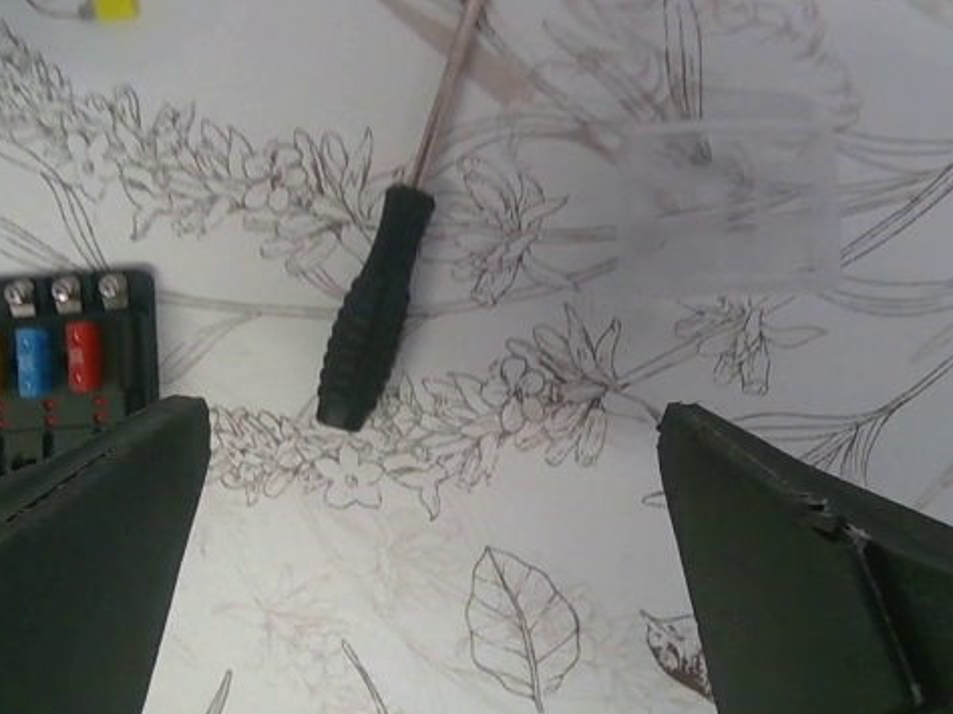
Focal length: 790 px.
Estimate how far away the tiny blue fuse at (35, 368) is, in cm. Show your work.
Real span ≈ 1.9 cm
Opposite edges: (35, 328), (35, 397)
Span in the image = 397 - 328 = 69 px
Distance = focal length · real span / span in the image = 790 · 1.9 / 69 = 21.8 cm
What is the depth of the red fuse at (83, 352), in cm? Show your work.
Real span ≈ 1.9 cm
Opposite edges: (83, 322), (83, 391)
Span in the image = 391 - 322 = 69 px
Distance = focal length · real span / span in the image = 790 · 1.9 / 69 = 21.8 cm
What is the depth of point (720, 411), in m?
0.237
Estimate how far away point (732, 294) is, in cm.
23.8
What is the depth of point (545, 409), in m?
0.240
